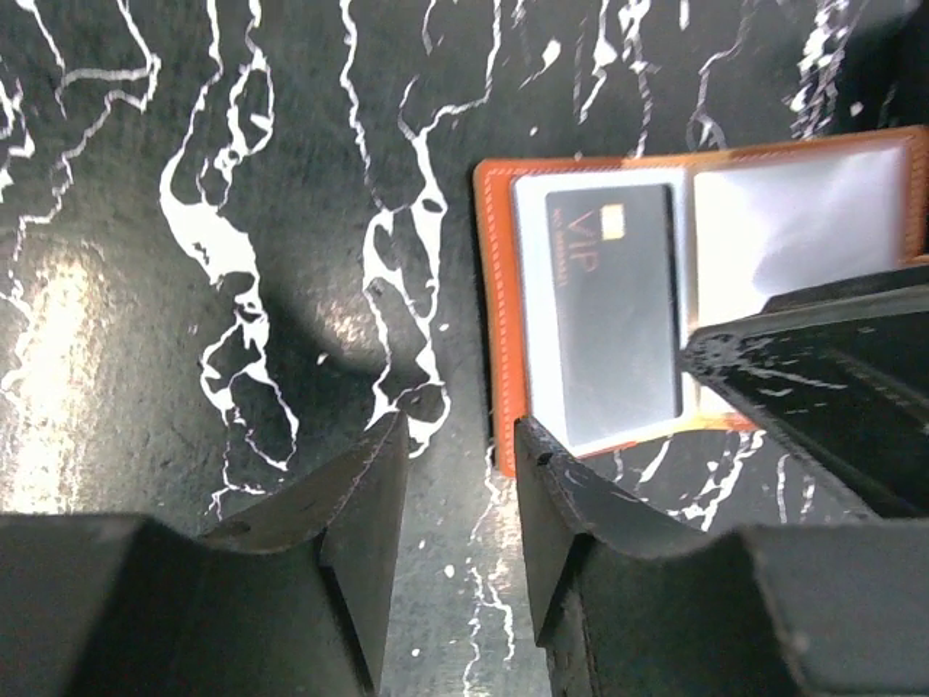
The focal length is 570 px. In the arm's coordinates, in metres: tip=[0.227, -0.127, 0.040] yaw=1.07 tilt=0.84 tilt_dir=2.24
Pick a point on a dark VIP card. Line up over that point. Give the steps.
Dark VIP card: at (611, 233)
Spot straight below the gripper: (416, 403)
Gap right in the picture: about 0.065 m
Gap up in the picture: about 0.055 m
Picture right, in the arm's axes = (cos(yaw), sin(yaw)) = (cos(1.07), sin(1.07)) = (0.480, 0.877)
Picture up, in the arm's axes = (-sin(yaw), cos(yaw)) = (-0.877, 0.480)
Move = gap right * picture right + gap up * picture up = 0.065 * (0.480, 0.877) + 0.055 * (-0.877, 0.480) = (-0.017, 0.083) m
Goal = tip + move = (0.227, -0.127) + (-0.017, 0.083) = (0.210, -0.044) m
Length of the move = sqrt((-0.017)^2 + 0.083^2) = 0.085 m
Already lined up (within 0.02 m)? 0.085 >= 0.02, so no
